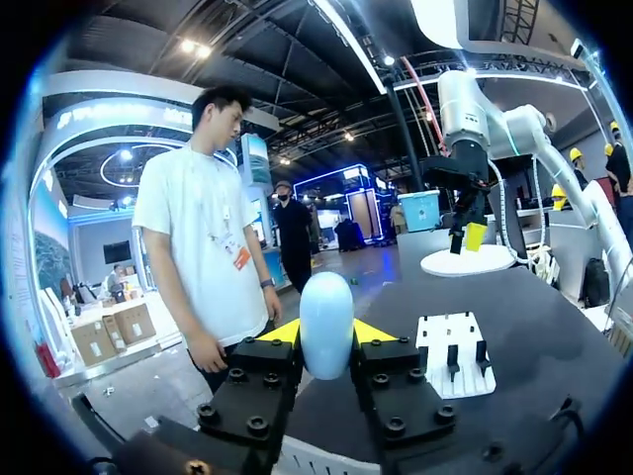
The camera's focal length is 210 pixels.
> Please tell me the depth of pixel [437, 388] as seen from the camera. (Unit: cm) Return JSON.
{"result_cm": 24}
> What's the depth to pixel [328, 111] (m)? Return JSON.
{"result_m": 5.26}
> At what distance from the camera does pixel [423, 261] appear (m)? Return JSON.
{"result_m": 1.23}
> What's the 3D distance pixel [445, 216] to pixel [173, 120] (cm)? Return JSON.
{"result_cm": 355}
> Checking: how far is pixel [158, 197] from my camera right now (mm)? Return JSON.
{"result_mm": 385}
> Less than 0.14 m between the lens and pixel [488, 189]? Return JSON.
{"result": false}
